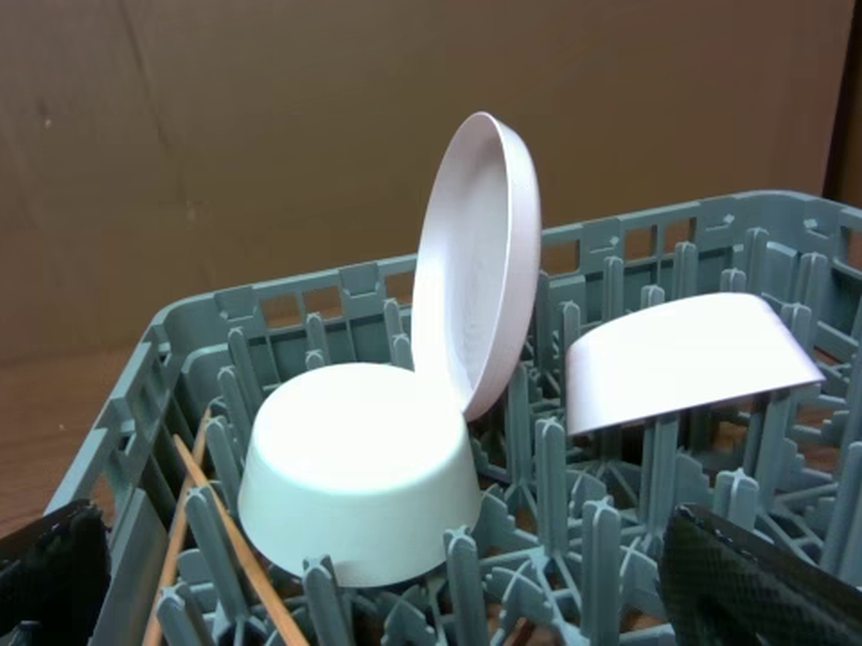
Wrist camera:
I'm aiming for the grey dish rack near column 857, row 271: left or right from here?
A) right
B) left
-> A
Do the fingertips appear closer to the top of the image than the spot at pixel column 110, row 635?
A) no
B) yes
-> B
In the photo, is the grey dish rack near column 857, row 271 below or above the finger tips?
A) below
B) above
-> B
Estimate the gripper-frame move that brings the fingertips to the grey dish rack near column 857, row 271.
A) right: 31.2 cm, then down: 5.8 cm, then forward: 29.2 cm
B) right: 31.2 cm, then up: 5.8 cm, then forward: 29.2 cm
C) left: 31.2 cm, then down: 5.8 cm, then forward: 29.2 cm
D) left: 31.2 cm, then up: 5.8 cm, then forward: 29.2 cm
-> A
